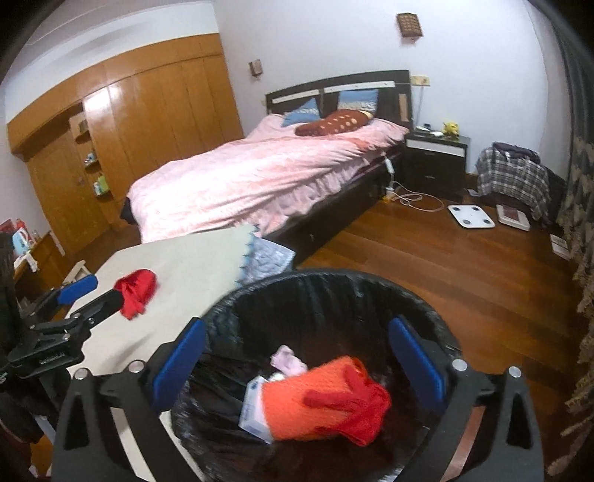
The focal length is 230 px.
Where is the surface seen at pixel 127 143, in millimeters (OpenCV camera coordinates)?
(-2295, -1478, 2173)

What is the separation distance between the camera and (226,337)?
0.983ft

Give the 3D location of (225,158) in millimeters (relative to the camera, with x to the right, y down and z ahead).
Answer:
(-502, -669, 1455)

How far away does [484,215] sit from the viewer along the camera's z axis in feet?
3.841

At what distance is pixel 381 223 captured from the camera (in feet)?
4.406

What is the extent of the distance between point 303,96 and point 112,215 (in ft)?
10.065

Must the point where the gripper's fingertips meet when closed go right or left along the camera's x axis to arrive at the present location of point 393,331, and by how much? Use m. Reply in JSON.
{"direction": "right", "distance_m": 0.047}

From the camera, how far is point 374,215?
143.5 cm

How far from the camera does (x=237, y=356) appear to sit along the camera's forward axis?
30.1cm

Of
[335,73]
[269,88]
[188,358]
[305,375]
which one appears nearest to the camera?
[188,358]

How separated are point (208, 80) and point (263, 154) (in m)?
2.783

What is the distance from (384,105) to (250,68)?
2.080 meters

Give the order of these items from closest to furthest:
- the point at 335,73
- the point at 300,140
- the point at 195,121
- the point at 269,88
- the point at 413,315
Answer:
the point at 413,315
the point at 300,140
the point at 335,73
the point at 269,88
the point at 195,121

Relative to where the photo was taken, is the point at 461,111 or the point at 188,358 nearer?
the point at 188,358

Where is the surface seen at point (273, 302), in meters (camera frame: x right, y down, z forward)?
(-0.037, 0.080, 0.359)

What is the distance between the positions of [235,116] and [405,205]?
3156 millimetres

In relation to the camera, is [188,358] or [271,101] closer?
[188,358]

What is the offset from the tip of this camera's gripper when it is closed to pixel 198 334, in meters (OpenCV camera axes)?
(-0.050, 0.004, -0.028)

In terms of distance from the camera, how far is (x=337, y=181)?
1205mm

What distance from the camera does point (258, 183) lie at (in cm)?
91.4

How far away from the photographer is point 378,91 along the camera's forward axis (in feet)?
5.070

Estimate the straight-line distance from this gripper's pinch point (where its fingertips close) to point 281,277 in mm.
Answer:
235

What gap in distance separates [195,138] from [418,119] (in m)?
2.990

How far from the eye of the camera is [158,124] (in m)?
2.396

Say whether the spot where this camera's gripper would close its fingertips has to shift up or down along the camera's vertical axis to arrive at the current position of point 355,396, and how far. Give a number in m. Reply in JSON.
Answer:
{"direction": "down", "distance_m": 0.142}

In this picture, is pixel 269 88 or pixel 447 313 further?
pixel 269 88

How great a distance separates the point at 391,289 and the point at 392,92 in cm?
198.6
